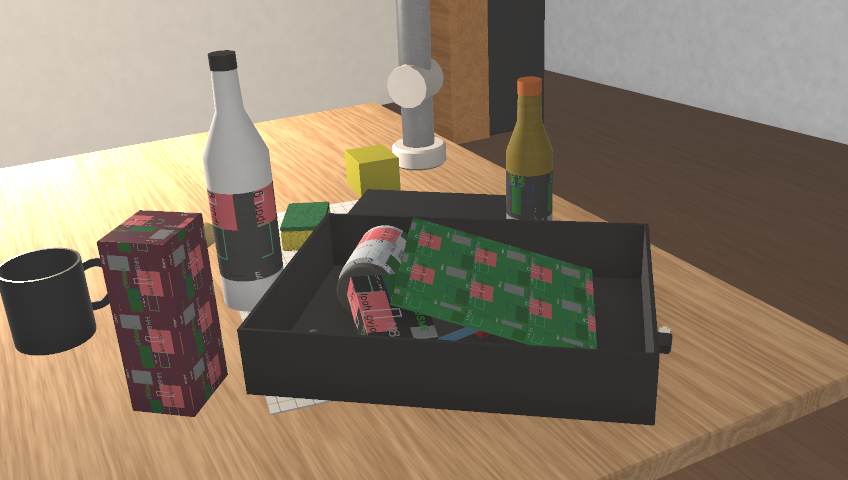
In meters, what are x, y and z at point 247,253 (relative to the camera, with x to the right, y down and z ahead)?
(-0.205, 0.016, 1.021)

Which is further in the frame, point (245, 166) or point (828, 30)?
point (828, 30)

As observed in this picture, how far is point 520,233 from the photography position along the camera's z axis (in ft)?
3.55

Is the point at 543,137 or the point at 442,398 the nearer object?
the point at 442,398

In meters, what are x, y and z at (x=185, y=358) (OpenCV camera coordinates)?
(-0.226, 0.112, 0.835)

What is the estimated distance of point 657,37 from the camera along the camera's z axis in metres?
4.71

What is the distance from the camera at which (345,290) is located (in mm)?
995

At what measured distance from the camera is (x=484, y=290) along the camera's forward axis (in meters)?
0.93

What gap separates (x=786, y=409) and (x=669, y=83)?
162.60 inches

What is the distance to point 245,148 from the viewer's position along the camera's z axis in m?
0.98

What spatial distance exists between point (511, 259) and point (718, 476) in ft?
4.02

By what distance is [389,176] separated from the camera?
138.5 centimetres

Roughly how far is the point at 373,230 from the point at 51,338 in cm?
38.4

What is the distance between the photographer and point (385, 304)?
91.1 centimetres

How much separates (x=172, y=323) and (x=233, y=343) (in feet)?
0.57

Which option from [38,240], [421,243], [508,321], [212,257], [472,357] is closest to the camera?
[472,357]

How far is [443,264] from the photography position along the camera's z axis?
3.117 ft
